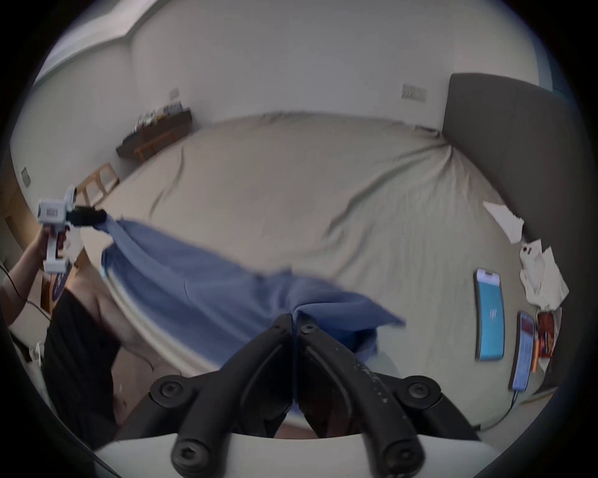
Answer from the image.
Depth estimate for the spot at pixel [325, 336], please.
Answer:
It's 7.9 centimetres away.
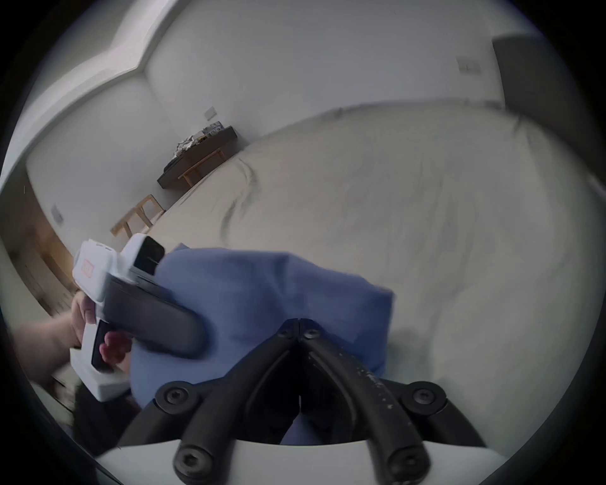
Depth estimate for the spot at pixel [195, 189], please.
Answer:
It's 83.2 centimetres away.
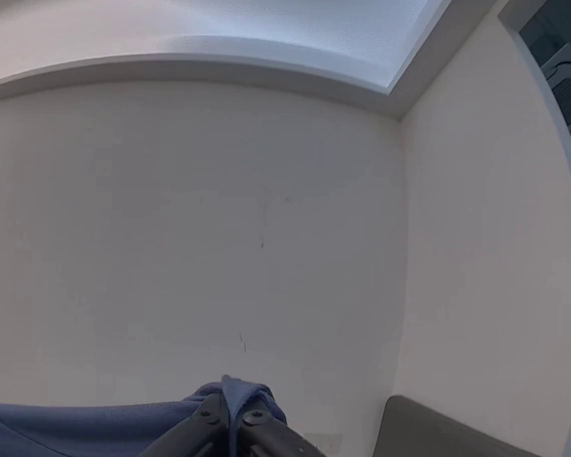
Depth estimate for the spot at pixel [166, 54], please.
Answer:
It's 121.9 centimetres away.
